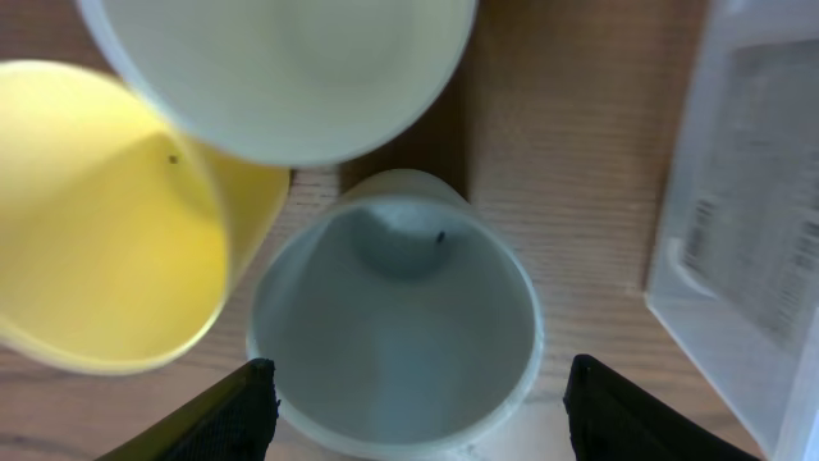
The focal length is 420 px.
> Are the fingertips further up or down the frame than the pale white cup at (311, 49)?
down
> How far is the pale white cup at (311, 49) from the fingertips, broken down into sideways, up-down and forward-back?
1.5 in left, 2.5 in up and 4.1 in forward
